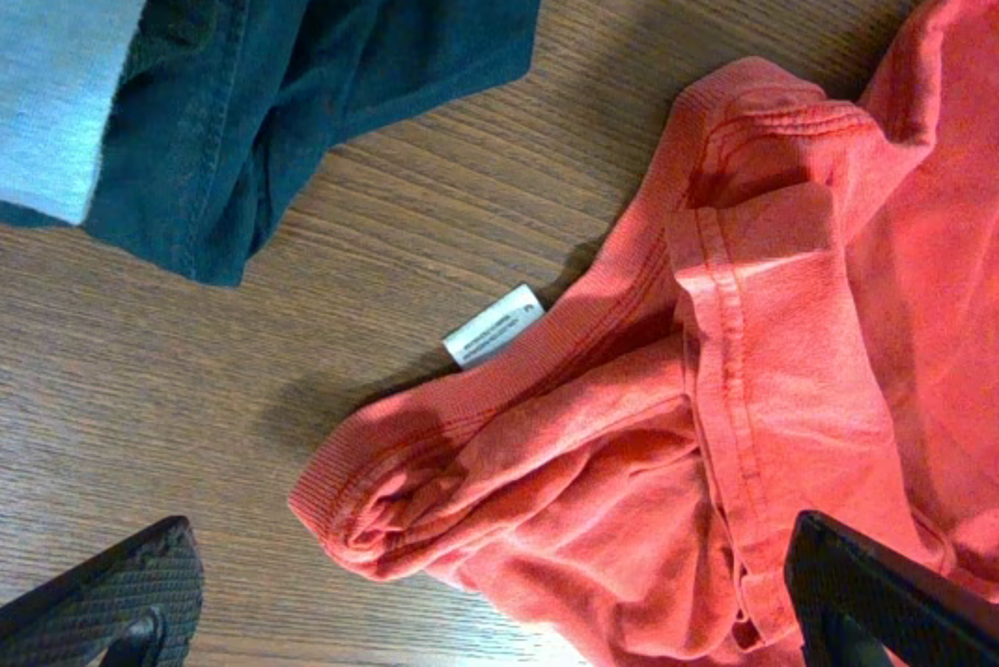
distance left right from fingers to the light blue-grey fabric at (14, 58)? Tell me briefly. From here, 3.1 in to the left.
The small white tag: nearer than 2.9 in to the end effector's fingertips? Answer yes or no. no
What's the approach-axis offset to the dark blue garment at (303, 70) from the fingertips? Tell me briefly. 3.4 in along the approach axis.
is the dark blue garment left of the jaws
Answer yes or no. yes
If the end effector travels 3 in straight along where it's pointed, does it stop short of the light blue-grey fabric at (14, 58)? Answer yes or no. no
